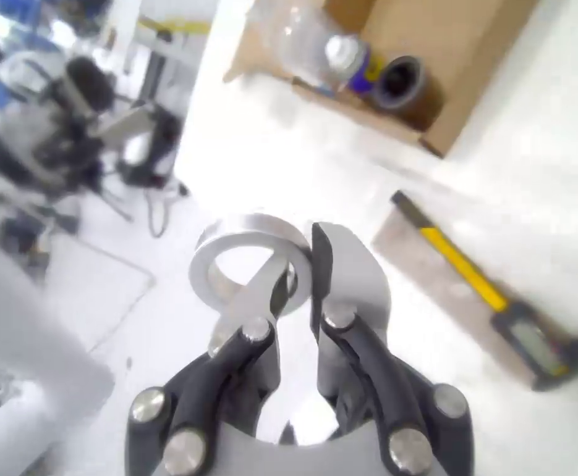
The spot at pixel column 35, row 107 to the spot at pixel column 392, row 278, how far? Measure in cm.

Best guess: 38.6 cm.

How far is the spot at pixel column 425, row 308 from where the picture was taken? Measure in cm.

Maybe 31.1 cm.

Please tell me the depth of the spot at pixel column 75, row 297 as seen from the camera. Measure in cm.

Maybe 364.0 cm.

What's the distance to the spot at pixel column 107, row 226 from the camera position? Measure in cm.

Roughly 344.9 cm from the viewpoint.

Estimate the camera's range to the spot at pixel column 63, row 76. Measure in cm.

Approximately 30.0 cm.

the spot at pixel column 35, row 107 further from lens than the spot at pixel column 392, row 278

Nope.

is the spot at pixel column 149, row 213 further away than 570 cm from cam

Nope.

